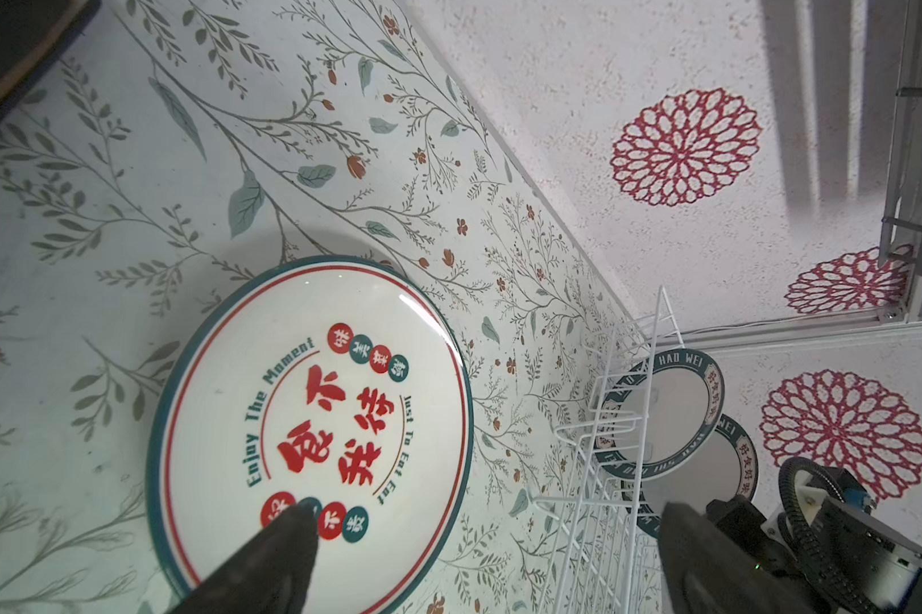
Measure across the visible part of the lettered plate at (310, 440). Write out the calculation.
Real span ≈ 19.5 cm
Opposite edges: (170, 375), (458, 512)
Span in the image = √((458 − 170)² + (512 − 375)²) = 319 px
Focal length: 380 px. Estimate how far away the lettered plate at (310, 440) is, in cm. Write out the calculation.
Distance = focal length × real span / span in the image = 380 × 19.5 / 319 = 23.2 cm
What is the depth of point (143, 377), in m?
0.174
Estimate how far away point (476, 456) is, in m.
0.337
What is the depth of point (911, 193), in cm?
34.8
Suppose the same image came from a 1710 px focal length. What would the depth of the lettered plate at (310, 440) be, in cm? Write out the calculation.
Distance = focal length × real span / span in the image = 1710 × 19.5 / 319 = 104.5 cm
